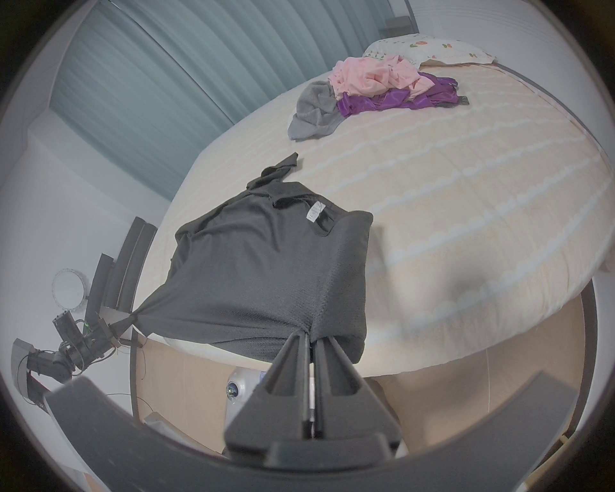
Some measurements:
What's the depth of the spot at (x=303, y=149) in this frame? Approximately 374 mm
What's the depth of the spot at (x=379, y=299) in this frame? Approximately 170 mm
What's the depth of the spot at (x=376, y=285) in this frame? Approximately 178 mm
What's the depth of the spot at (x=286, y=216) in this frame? Approximately 286 mm
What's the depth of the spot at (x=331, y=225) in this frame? Approximately 236 mm
